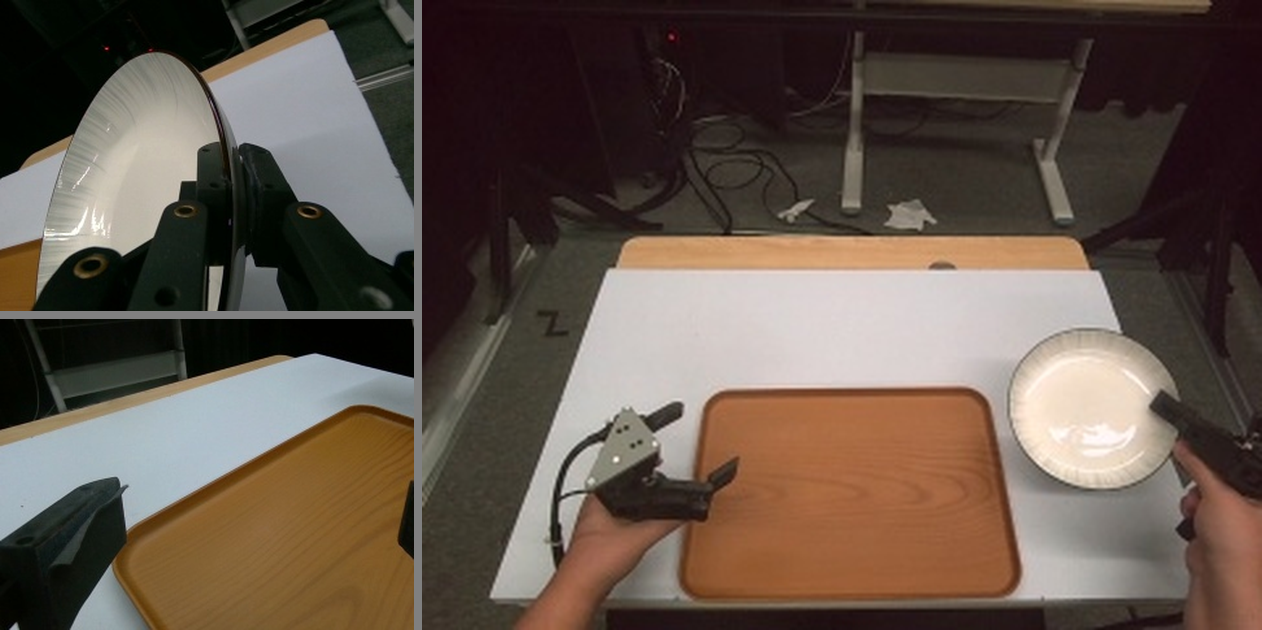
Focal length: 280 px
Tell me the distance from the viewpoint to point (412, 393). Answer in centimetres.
It's 43.2 cm away.
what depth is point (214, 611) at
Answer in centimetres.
The camera is 17.4 cm from point (214, 611).
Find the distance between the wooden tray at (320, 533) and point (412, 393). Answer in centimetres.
Straight line: 37.6 cm.
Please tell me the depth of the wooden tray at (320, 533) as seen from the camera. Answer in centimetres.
Roughly 21.7 cm from the viewpoint.
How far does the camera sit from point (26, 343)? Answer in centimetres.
It's about 135.7 cm away.
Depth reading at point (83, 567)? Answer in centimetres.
I'd estimate 7.0 cm.
